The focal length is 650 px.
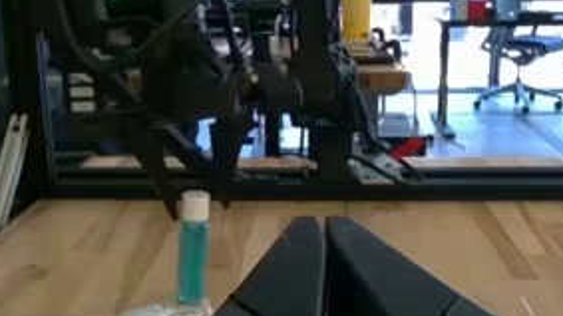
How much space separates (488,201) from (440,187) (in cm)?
5.4

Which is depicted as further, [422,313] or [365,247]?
[365,247]

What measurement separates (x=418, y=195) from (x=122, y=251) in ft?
1.105

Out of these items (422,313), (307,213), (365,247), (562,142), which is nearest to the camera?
(422,313)

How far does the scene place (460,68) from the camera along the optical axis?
449.8cm

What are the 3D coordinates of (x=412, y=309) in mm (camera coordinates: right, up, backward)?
(15, -17, -73)

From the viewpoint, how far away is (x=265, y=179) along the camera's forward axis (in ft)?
2.524

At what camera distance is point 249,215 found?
0.719 metres

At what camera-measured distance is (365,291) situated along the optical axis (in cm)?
8.1

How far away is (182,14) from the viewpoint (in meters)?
0.478

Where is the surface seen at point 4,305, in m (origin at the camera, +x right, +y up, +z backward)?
(-0.227, -0.120, -0.527)

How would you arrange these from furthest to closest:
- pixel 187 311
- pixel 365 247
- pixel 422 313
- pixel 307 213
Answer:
pixel 307 213 → pixel 187 311 → pixel 365 247 → pixel 422 313

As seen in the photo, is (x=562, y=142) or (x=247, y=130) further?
(x=562, y=142)

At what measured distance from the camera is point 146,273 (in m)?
0.581

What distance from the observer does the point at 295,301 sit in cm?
7.4

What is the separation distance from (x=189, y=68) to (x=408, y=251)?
0.907ft

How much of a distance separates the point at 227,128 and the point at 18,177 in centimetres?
33.1

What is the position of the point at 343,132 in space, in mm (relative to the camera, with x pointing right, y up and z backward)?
(71, 30, -753)

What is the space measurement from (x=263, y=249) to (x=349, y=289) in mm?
548

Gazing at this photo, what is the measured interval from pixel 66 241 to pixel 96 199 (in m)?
0.122

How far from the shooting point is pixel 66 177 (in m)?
0.813

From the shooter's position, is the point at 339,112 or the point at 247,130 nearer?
the point at 247,130

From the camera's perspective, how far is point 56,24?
1.559 ft
